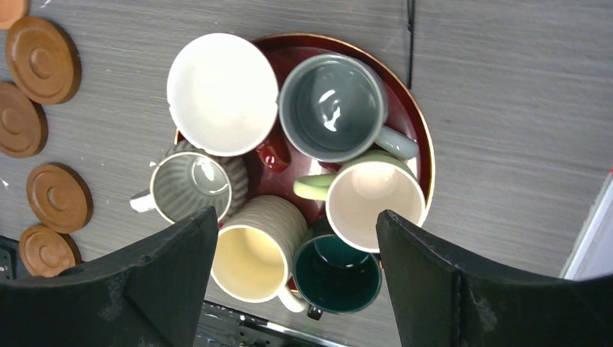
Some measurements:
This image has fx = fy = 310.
How far away from the viewer does point (571, 261) sit? Answer: The camera is separated from point (571, 261) by 0.343 metres.
Now find how far point (196, 24) is from the red tray at (418, 119). Answer: As the crow flies, the red tray at (418, 119) to point (196, 24) is 0.273 metres.
I'm wondering how far point (546, 241) is from point (50, 202). Answer: The distance from point (50, 202) to point (546, 241) is 0.671 metres.
Depth check: which is nearer the camera, point (66, 193) or point (196, 24)? Answer: The nearer to the camera, of point (66, 193) and point (196, 24), is point (196, 24).
Who is nearer to the camera, the red tray at (418, 119) or point (50, 202)? Answer: Looking at the red tray at (418, 119) and point (50, 202), the camera sits closer to the red tray at (418, 119).
Roughly how far is point (571, 261) from point (120, 32) in the actual scene? Answer: Measured in 3D, the distance from point (571, 261) to point (120, 32) is 0.594 metres.
What distance is point (546, 241) from the camera at? Answer: Point (546, 241) is at a depth of 0.340 metres.
Any idea how far point (281, 173) is from point (66, 193)? Answer: Point (281, 173) and point (66, 193) are 0.337 metres apart.
